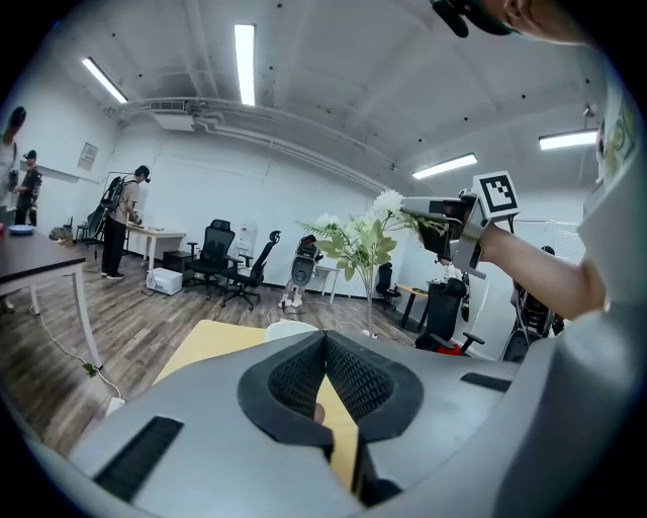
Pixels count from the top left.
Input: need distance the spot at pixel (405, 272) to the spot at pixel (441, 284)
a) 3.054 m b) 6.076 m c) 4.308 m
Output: a)
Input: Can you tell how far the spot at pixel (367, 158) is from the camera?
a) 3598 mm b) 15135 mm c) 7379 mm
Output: a)
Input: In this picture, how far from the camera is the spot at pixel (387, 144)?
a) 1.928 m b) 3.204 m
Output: b)
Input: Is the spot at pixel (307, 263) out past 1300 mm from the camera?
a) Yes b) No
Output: a)
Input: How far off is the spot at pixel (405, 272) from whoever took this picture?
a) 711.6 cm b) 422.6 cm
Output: b)
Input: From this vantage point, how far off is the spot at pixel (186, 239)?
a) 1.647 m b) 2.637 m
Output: b)
